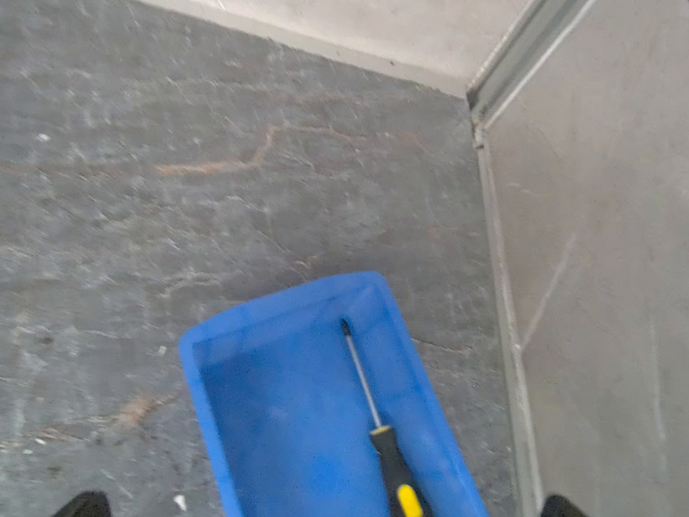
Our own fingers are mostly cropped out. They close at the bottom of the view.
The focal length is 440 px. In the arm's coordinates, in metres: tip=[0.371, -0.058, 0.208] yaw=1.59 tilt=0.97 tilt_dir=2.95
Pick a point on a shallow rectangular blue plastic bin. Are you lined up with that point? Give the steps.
Shallow rectangular blue plastic bin: at (253, 413)
Going straight down, the gripper lands at: (240, 503)
Error right in the image: about 0.012 m
Error up in the image: about 0.047 m
Image right, in the arm's axes = (cos(yaw), sin(yaw)) = (cos(1.59), sin(1.59)) = (-0.019, 1.000)
Image up, in the arm's axes = (-sin(yaw), cos(yaw)) = (-1.000, -0.019)
Move = error right * image right + error up * image up = 0.012 * (-0.019, 1.000) + 0.047 * (-1.000, -0.019) = (-0.047, 0.011) m
Target = tip + move = (0.371, -0.058) + (-0.047, 0.011) = (0.324, -0.047) m
Distance to move = sqrt((-0.047)^2 + 0.011^2) = 0.048 m
Lined up (within 0.02 m)? 0.048 >= 0.02, so no
